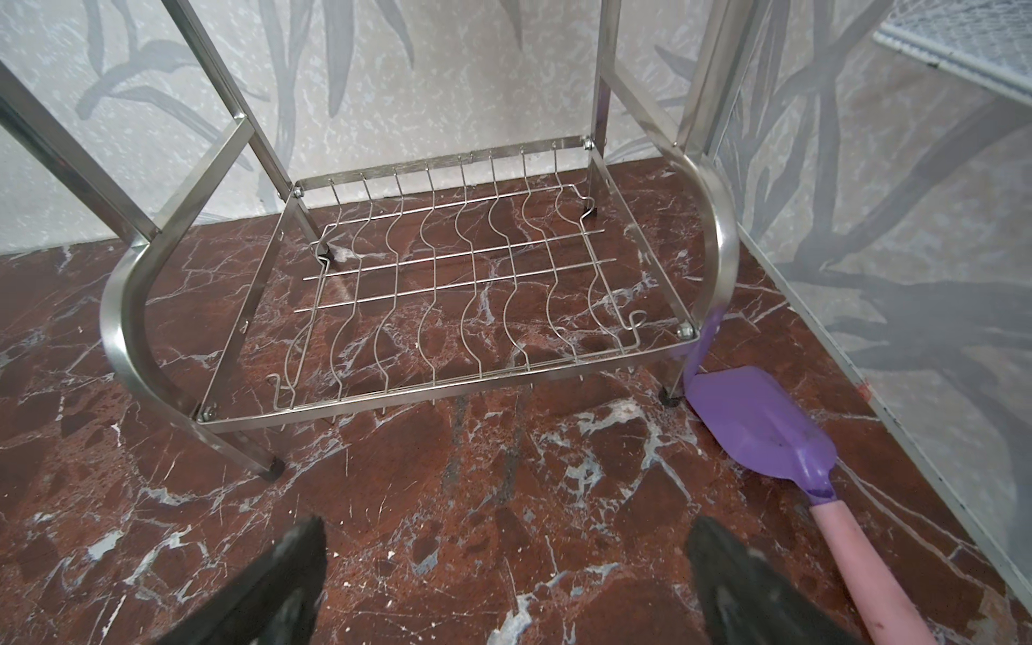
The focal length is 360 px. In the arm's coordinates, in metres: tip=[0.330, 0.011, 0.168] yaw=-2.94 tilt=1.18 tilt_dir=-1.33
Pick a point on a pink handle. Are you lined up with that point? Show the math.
Pink handle: at (864, 570)
Going straight down, the gripper lands at: (527, 602)
Offset right in the picture ≈ 0.177 m
Offset up in the picture ≈ 0.007 m
Picture right, in the arm's axes = (cos(yaw), sin(yaw)) = (cos(-2.94), sin(-2.94)) = (-0.980, -0.200)
Picture up, in the arm's axes = (-sin(yaw), cos(yaw)) = (0.200, -0.980)
Move = offset right × picture right + offset up × picture up = 0.177 × (-0.980, -0.200) + 0.007 × (0.200, -0.980) = (-0.172, -0.042) m
Target = tip + move = (0.330, 0.011) + (-0.172, -0.042) = (0.158, -0.031) m
Distance to move = √((-0.172)² + (-0.042)²) = 0.177 m
Lined up (within 0.02 m)? 0.177 ≥ 0.02, so no
